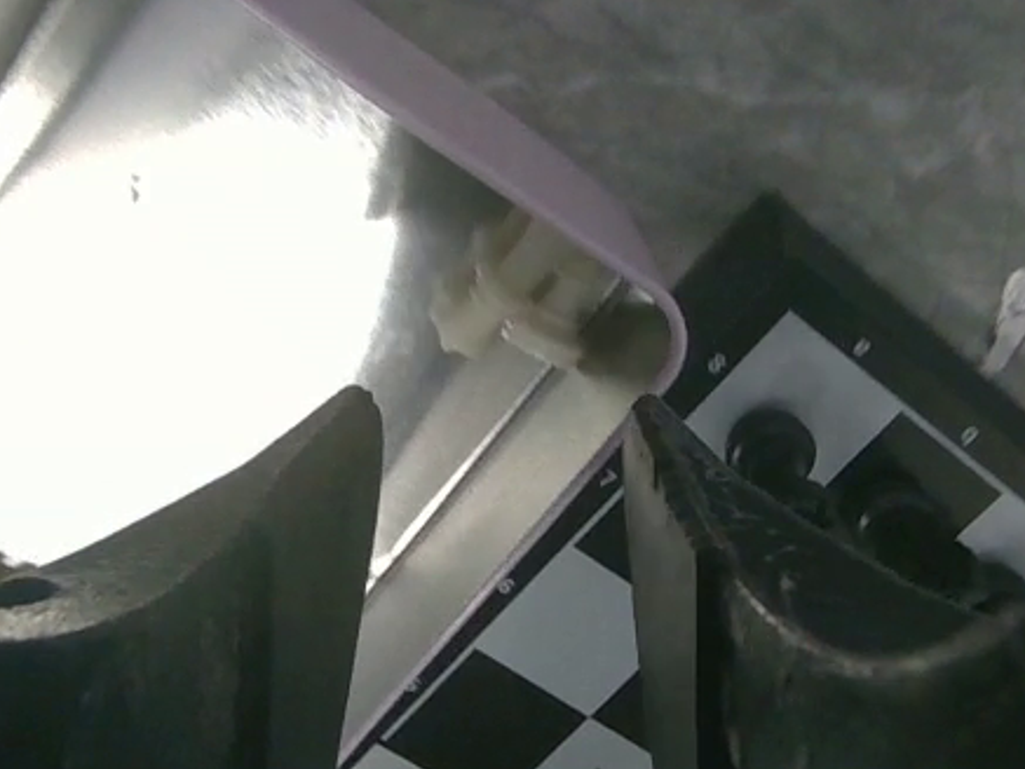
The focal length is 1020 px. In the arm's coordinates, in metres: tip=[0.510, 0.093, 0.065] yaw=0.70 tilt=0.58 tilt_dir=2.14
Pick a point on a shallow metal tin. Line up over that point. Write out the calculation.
Shallow metal tin: at (160, 179)
Going straight down, the gripper lands at: (492, 325)
Gap right in the picture: about -0.061 m
Gap up in the picture: about 0.022 m
Picture right, in the arm's axes = (cos(yaw), sin(yaw)) = (cos(0.70), sin(0.70)) = (0.765, 0.644)
Picture up, in the arm's axes = (-sin(yaw), cos(yaw)) = (-0.644, 0.765)
Move = gap right * picture right + gap up * picture up = -0.061 * (0.765, 0.644) + 0.022 * (-0.644, 0.765) = (-0.061, -0.022) m
New position = tip + move = (0.510, 0.093) + (-0.061, -0.022) = (0.449, 0.071) m
Length of the move = sqrt((-0.061)^2 + (-0.022)^2) = 0.065 m
Lined up before the move (within 0.02 m)? 0.065 >= 0.02, so no
